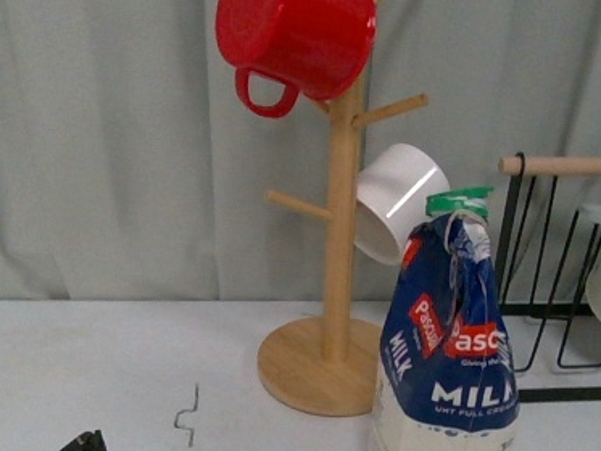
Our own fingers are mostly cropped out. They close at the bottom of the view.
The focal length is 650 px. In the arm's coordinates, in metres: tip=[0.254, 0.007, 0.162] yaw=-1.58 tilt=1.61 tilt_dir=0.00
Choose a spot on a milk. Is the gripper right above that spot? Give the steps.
Milk: at (445, 390)
Where the gripper would land: below the image
Gap right in the image ≈ 0.065 m
Gap up in the image ≈ 0.178 m
Image right, in the arm's axes = (cos(yaw), sin(yaw)) = (cos(-1.58), sin(-1.58)) = (-0.009, -1.000)
Image up, in the arm's axes = (-sin(yaw), cos(yaw)) = (1.000, -0.009)
Move = gap right · image right + gap up · image up = 0.065 · (-0.009, -1.000) + 0.178 · (1.000, -0.009) = (0.177, -0.067) m
Target = tip + move = (0.254, 0.007) + (0.177, -0.067) = (0.431, -0.060) m
Distance to move = √(0.177² + (-0.067)²) = 0.189 m
Lined up (within 0.02 m)? 0.189 ≥ 0.02, so no
